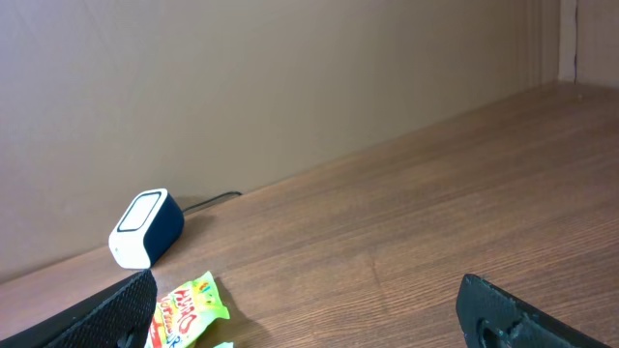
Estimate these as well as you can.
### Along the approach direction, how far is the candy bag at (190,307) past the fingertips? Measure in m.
In the pointing direction, the distance still to close between the jaws and the candy bag at (190,307) is 0.177 m.

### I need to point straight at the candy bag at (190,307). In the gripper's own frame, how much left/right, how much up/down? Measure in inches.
Aligning the claw with the candy bag at (190,307) in the gripper's own frame takes 5.1 in left and 8.1 in down.

